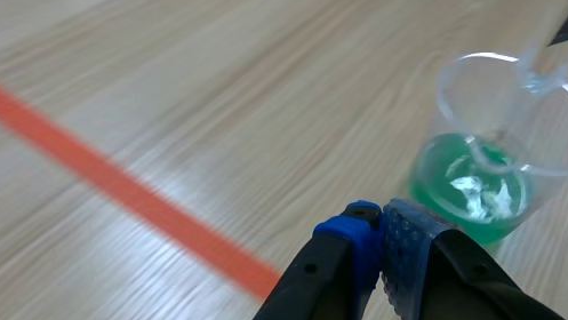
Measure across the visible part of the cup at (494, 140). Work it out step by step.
Physical size ~ 9.0 cm
Edge pixels: (441, 74), (543, 201)
Apparent size = sqrt((543 - 441)**2 + (201 - 74)**2) = 163 px
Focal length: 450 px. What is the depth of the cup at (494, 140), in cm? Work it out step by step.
Depth = focal length * physical size / apparent size = 450 * 9.0 / 163 = 24.8 cm
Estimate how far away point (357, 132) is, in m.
0.329
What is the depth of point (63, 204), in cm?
25.6
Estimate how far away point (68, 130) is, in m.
0.288
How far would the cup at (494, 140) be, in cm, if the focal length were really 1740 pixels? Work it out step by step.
Depth = focal length * physical size / apparent size = 1740 * 9.0 / 163 = 96.1 cm
